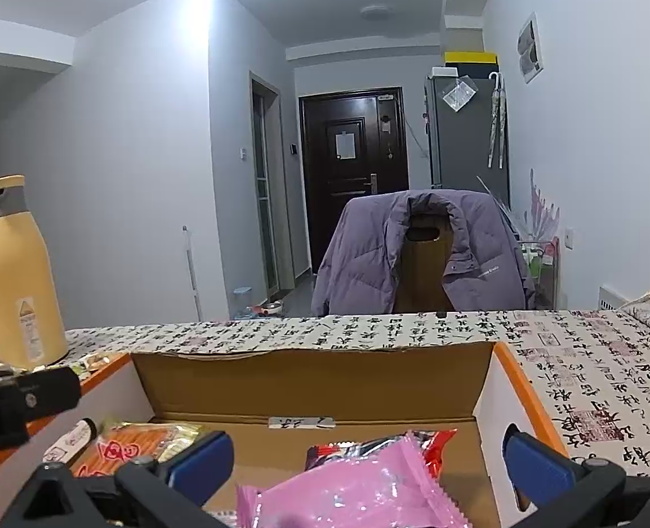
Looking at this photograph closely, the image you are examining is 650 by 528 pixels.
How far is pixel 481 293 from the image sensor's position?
1066mm

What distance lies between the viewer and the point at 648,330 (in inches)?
17.88

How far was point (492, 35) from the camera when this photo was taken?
2.785 meters

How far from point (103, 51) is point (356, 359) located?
352.8 cm

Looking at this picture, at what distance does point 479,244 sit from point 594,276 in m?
0.677

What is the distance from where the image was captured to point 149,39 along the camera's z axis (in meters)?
2.631

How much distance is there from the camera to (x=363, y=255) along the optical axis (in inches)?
45.80

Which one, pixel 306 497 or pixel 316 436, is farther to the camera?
pixel 316 436

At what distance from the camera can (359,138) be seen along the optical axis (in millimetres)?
4661

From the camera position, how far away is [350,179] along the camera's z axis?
4.751 m

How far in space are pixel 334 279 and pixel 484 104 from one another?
7.375 feet

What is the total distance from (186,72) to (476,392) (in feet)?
9.725

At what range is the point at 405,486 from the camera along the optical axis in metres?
0.151

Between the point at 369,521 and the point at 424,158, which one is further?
the point at 424,158

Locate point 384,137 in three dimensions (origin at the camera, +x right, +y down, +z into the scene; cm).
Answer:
(64.5, -145.4, 460.3)

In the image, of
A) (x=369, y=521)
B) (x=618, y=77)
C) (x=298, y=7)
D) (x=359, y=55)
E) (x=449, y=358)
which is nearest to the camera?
(x=369, y=521)

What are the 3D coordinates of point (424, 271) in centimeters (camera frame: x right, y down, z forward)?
(27.4, 1.7, 114.6)

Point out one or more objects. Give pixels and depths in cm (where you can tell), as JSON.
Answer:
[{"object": "box", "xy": [314, 381], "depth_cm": 32.7}, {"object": "red wrapper", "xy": [430, 444]}, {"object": "pink packet", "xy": [359, 505], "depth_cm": 14.8}, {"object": "orange pack", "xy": [137, 446]}]
